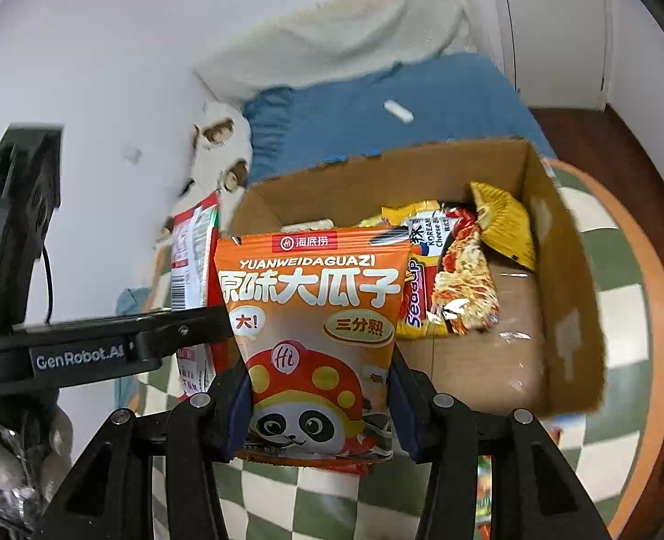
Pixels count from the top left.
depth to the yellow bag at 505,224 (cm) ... 22
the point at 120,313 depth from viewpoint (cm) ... 80
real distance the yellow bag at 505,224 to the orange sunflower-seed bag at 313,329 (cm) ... 22
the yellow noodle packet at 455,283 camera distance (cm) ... 24
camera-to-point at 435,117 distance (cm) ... 86
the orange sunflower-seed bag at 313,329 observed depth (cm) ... 9
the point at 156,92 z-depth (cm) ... 95
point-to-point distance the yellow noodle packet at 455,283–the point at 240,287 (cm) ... 21
